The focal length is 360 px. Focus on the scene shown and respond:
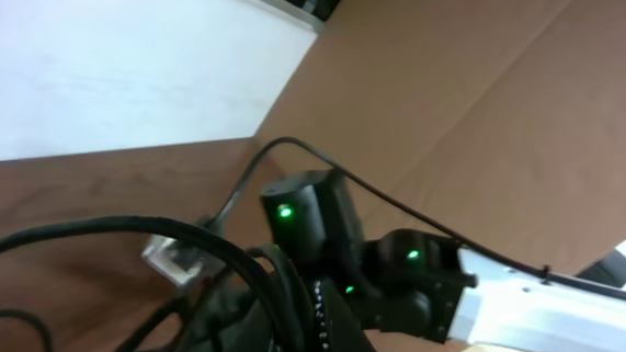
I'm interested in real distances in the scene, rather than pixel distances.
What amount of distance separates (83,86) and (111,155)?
0.169 m

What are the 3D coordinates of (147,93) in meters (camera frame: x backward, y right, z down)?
(-0.634, -0.301, -0.149)

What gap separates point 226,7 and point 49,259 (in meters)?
0.487

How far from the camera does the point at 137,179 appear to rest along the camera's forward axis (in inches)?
25.80

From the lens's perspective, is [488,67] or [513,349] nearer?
[513,349]

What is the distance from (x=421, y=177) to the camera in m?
0.883

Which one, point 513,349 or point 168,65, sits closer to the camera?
point 513,349

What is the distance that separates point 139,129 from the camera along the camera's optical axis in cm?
68.5

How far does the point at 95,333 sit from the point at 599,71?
3.118ft

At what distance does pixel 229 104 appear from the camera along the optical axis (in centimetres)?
86.2

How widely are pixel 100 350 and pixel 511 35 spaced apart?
2.959 feet

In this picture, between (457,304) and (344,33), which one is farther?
(344,33)

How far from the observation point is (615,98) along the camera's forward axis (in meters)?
0.698

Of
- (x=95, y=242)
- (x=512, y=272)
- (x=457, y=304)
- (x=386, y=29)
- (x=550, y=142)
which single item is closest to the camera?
(x=457, y=304)

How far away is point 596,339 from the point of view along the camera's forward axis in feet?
0.788

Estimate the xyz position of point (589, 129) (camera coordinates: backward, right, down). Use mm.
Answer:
(-724, 551, -92)

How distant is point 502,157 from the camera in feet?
2.622

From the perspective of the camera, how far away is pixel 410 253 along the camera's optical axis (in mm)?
263

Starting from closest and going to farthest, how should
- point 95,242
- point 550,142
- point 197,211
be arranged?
1. point 95,242
2. point 197,211
3. point 550,142

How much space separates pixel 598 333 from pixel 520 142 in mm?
625

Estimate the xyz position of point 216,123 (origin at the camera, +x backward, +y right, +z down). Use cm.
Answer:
(-87.7, -24.0, -13.1)

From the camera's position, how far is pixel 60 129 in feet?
1.799

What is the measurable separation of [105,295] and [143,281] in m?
0.056
